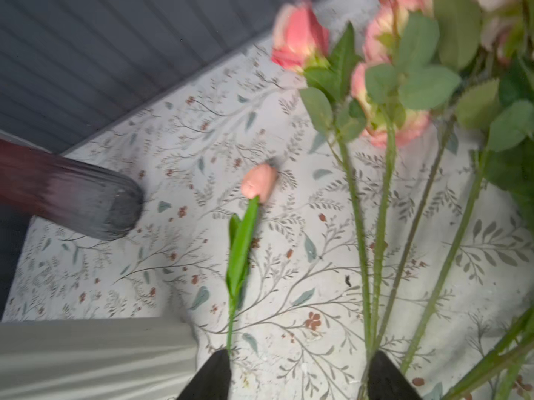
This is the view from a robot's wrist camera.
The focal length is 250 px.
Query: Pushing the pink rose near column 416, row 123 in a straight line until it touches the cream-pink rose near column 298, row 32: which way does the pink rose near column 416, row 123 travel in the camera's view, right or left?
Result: Left.
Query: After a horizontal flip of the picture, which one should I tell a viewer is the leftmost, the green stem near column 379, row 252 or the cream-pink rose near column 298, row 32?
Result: The green stem.
